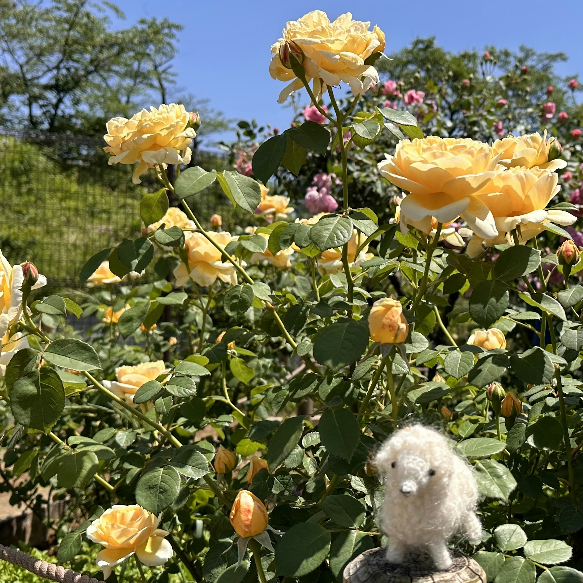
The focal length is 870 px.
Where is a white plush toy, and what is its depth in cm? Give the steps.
Position in the image: (425, 495)
Opposite edges: (413, 425), (438, 568)
Size in pixels = √((438 − 413)² + (568 − 425)²) = 145 px
Real size ≈ 10.0 cm
Distance from the camera = focal length × real size ÷ size in pixels = 870 × 10.0 ÷ 145 = 60.0 cm
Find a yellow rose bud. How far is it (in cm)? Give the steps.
Position in the image: (248, 515)
Opposite edges: (244, 490), (252, 536)
Size in pixels = √((252 − 244)² + (536 − 490)²) = 47 px
Real size ≈ 3.6 cm
Distance from the camera = focal length × real size ÷ size in pixels = 870 × 3.6 ÷ 47 = 66.6 cm
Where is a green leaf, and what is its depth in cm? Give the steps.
Position in the image: (38, 399)
Opposite edges: (31, 428), (45, 367)
Size in pixels = √((45 − 31)² + (428 − 367)²) = 63 px
Real size ≈ 4.9 cm
Distance from the camera = focal length × real size ÷ size in pixels = 870 × 4.9 ÷ 63 = 67.7 cm
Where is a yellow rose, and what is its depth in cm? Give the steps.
Position in the image: (442, 181)
Opposite edges: (383, 160), (492, 216)
Size in pixels = √((492 − 383)² + (216 − 160)²) = 123 px
Real size ≈ 9.2 cm
Distance from the camera = focal length × real size ÷ size in pixels = 870 × 9.2 ÷ 123 = 65.1 cm
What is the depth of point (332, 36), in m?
0.734
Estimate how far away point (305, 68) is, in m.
0.744
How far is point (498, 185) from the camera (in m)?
0.674
